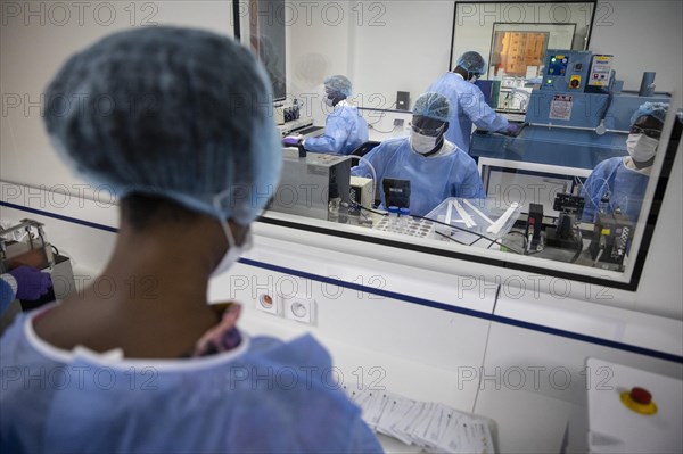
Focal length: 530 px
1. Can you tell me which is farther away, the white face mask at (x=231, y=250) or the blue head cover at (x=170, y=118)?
The white face mask.
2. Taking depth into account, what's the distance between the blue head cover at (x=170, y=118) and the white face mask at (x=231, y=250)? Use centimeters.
19.5 cm.
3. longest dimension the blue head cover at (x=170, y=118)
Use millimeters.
253 mm.
